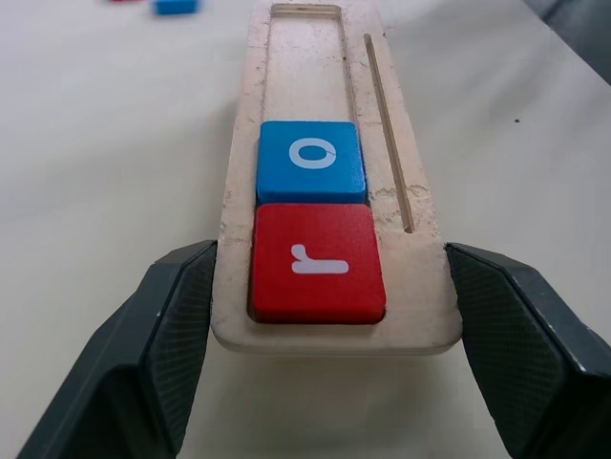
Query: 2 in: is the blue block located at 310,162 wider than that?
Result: No.
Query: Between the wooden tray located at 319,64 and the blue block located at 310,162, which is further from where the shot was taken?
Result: The wooden tray.
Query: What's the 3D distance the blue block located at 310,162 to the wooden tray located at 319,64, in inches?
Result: 2.5 in.
